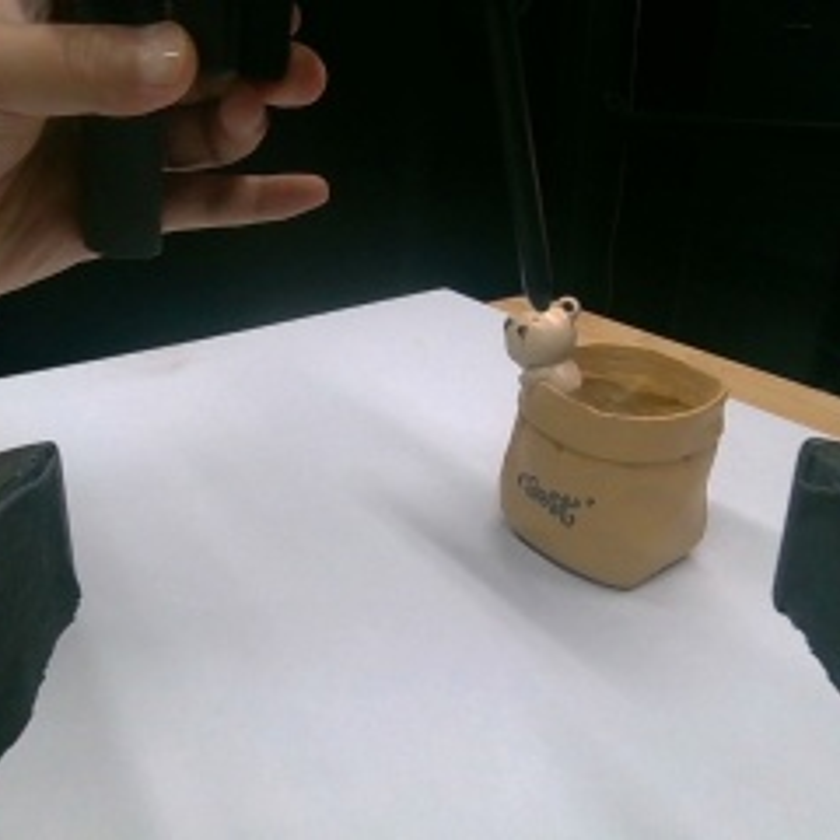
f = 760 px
Where along the depth axis is the pot at (x=610, y=460), counting from the camera? Round it. Tell me briefly. Maybe 11 inches.
open gripper how much for the pot at (x=610, y=460)? Round it. Tell me briefly. Looks like 3 inches.
